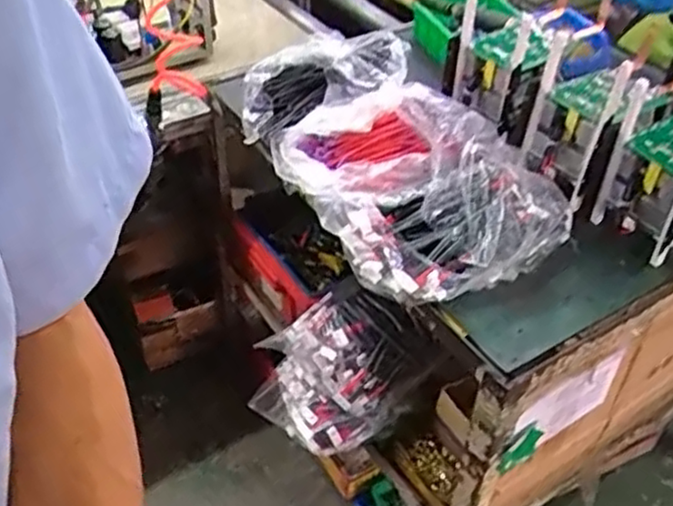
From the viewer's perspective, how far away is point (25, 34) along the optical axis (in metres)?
0.299

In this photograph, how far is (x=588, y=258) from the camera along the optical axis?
38.75 inches

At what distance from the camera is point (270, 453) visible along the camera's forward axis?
63.35 inches

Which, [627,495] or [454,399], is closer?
[454,399]

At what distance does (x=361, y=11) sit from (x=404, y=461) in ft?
2.976

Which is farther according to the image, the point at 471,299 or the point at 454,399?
the point at 454,399

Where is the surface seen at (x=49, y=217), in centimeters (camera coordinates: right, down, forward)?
(-13.6, -1.7, 34.1)

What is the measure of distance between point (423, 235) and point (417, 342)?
12.18 inches

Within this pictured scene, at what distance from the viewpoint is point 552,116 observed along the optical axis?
0.985 meters

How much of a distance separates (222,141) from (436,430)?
653mm

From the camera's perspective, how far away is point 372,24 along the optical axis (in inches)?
58.07

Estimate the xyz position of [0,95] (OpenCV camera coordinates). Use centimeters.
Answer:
(-13.6, -6.4, 29.1)

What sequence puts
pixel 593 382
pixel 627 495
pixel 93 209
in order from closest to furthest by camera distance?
pixel 93 209
pixel 593 382
pixel 627 495

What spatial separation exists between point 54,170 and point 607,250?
846 millimetres

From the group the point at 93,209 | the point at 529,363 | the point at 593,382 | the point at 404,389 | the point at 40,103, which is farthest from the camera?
the point at 404,389

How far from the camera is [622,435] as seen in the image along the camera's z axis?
3.792ft

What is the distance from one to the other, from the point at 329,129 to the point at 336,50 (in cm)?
19.8

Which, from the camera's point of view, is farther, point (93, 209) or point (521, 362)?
point (521, 362)

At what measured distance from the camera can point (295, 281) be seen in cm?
129.1

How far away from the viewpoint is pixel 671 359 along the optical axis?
1092 mm

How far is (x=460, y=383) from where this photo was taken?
3.618 ft

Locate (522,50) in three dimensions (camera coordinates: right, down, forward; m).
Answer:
(0.266, -0.290, 1.033)

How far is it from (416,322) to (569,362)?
33.7 centimetres
